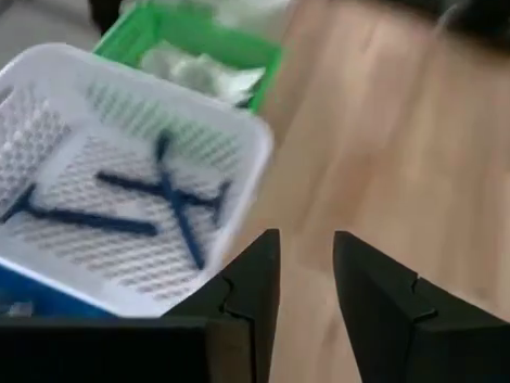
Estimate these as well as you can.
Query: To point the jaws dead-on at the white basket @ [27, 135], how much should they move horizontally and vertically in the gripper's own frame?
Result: left 19.8 cm / up 0.5 cm
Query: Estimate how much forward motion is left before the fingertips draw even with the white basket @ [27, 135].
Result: roughly 16.3 cm
